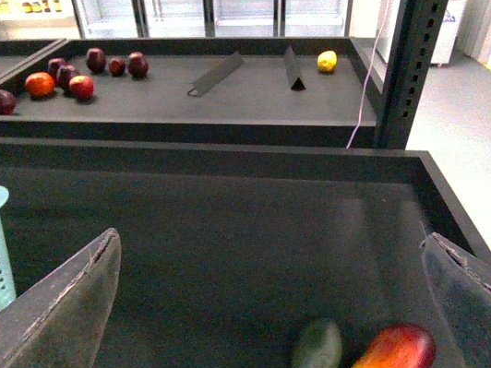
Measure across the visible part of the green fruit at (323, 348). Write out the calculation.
True span ≈ 6.0 cm
Edges: (293, 348), (342, 348)
Span in the image = 342 - 293 = 49 px
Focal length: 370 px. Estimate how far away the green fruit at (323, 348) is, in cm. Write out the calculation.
Depth = focal length * true span / span in the image = 370 * 6.0 / 49 = 45.3 cm
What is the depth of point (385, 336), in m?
0.444
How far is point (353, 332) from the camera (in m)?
0.498
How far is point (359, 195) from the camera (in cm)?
75.6
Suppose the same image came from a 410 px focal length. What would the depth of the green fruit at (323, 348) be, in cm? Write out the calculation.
Depth = focal length * true span / span in the image = 410 * 6.0 / 49 = 50.2 cm
